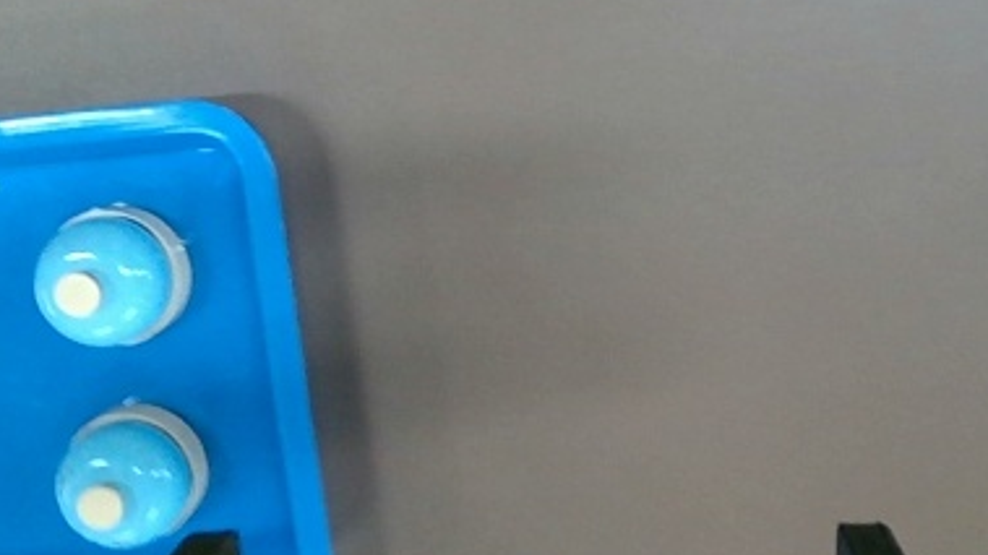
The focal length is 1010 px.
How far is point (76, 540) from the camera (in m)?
0.495
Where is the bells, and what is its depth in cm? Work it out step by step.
Pixel: (110, 282)
Edge pixels: (113, 207), (113, 345)
Size in pixels = 345 − 207 = 138 px
Actual size ≈ 6.2 cm
Depth = focal length × actual size ÷ size in pixels = 1010 × 6.2 ÷ 138 = 45.4 cm
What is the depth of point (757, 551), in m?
0.489
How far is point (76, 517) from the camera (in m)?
0.449
